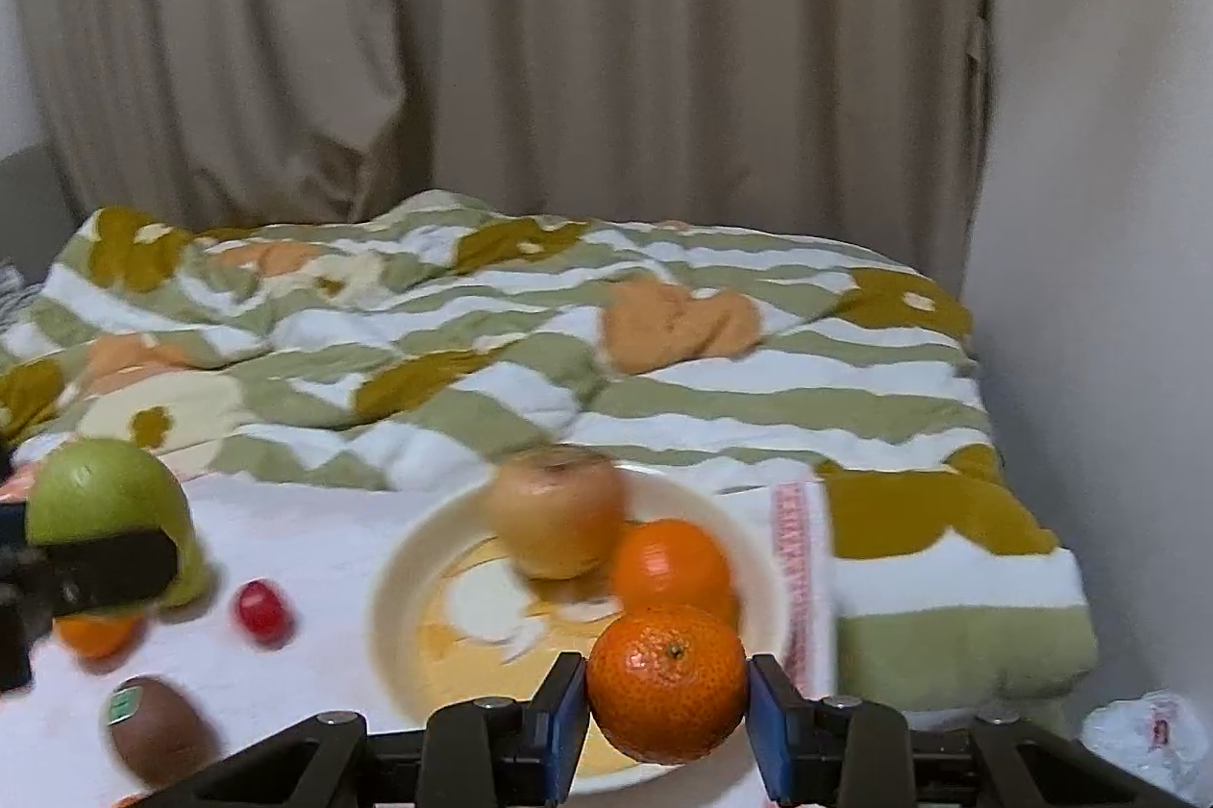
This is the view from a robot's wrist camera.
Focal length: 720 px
With the gripper camera fixed, should the sticker be shifted right or left to centre it horizontally?

right

Toward the yellowish apple, does the orange mandarin need to move up or down in the image?

up

The white cloth at (316, 526) won't move. To reach it, does the sticker go up or down in the image?

up

If the robot picked up the small red fruit at (263, 609), which horizontal direction would it need to carry it to reach the orange mandarin?

right

Can you confirm whether the yellowish apple is wider than 0.1 m?

nope

in terms of distance from the camera, is the sticker farther or closer than the white cloth at (316, 526)?

closer

So to get the yellowish apple to the orange mandarin, are we moving it closer to the camera or farther from the camera?

closer

In the photo, is the white cloth at (316, 526) right or left of the sticker?

right

